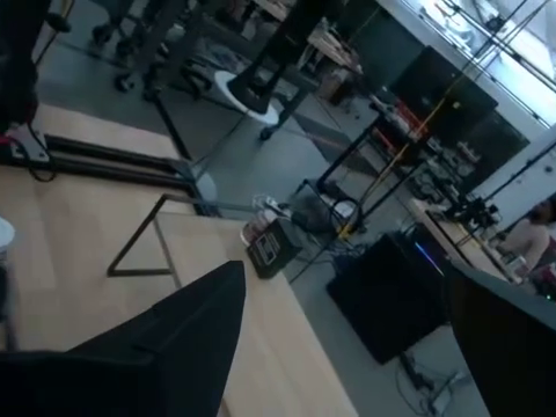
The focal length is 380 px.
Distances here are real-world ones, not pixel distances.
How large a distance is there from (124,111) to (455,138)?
2.13 m

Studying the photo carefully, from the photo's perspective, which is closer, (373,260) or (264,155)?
(373,260)

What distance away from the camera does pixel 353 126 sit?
16.983 ft

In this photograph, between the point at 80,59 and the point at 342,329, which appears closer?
the point at 342,329

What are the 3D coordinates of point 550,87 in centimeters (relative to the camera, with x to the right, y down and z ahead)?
(295.4, -131.6, 383.7)

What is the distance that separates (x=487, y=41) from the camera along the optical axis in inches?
162.59

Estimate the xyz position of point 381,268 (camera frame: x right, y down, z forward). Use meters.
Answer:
(0.620, 0.356, 2.207)

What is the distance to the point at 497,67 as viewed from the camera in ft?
13.53

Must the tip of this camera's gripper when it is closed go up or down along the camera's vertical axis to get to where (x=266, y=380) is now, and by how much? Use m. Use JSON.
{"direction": "down", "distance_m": 0.185}

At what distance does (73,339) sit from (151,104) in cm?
239.2

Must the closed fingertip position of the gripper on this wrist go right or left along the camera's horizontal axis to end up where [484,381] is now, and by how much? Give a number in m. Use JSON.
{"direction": "right", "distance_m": 0.027}

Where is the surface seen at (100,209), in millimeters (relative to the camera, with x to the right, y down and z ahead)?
(-305, 1, 673)

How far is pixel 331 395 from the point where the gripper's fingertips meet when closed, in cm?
45.5

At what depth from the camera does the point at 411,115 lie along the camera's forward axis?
8.698 feet

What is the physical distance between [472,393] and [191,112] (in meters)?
2.97

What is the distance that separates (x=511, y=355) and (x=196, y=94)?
3.32 metres

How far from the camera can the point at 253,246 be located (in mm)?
583

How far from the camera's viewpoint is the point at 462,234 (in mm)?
2479

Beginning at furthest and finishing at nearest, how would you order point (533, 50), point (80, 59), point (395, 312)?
1. point (533, 50)
2. point (80, 59)
3. point (395, 312)

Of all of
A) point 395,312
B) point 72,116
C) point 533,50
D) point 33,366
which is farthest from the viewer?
point 533,50

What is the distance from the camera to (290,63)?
1874mm

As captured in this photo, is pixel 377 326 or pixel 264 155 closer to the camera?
pixel 377 326

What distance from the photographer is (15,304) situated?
1.587 feet

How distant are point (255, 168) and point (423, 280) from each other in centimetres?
152.4

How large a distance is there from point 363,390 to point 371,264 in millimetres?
701

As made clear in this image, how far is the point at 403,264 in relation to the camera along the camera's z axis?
213.2 centimetres

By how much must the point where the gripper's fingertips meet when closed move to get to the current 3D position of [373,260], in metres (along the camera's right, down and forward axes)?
(0.559, 0.291, 2.128)
